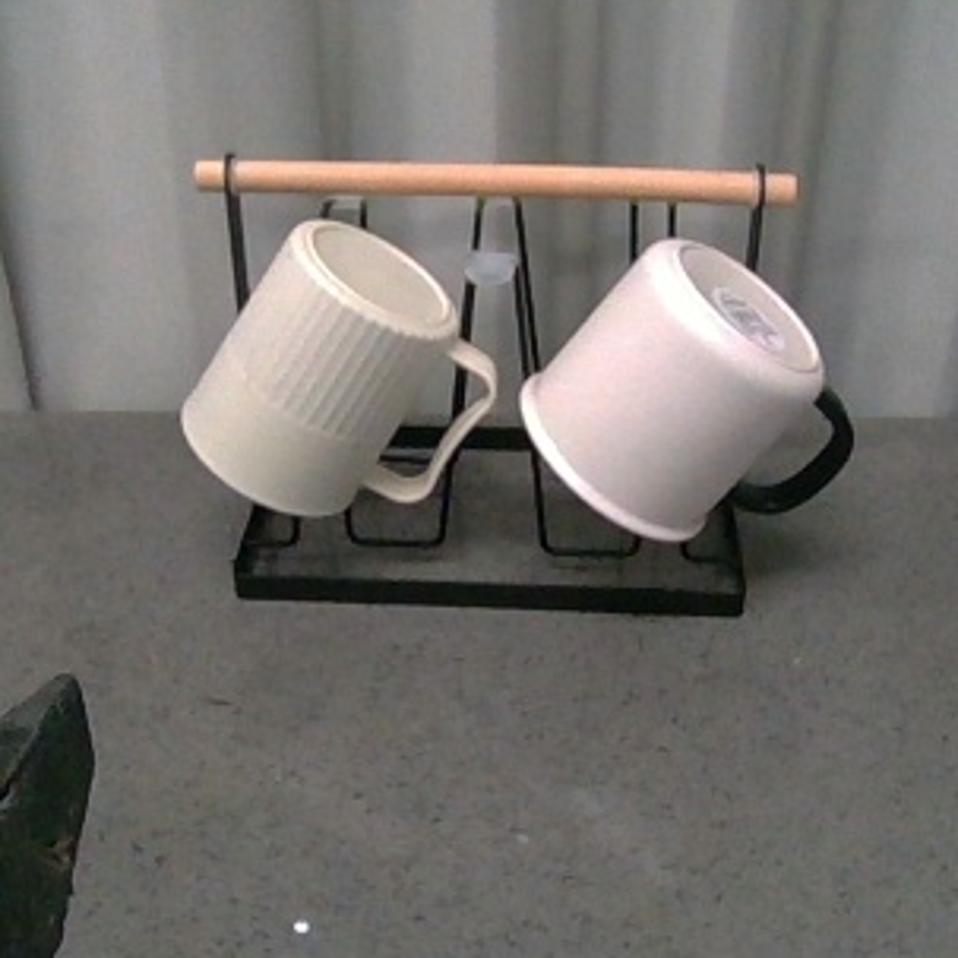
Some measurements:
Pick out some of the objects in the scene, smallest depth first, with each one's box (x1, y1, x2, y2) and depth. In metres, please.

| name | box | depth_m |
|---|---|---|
| white mug | [522, 237, 854, 541] | 0.469 |
| white mug | [180, 218, 496, 515] | 0.483 |
| black mug rack | [196, 155, 797, 617] | 0.598 |

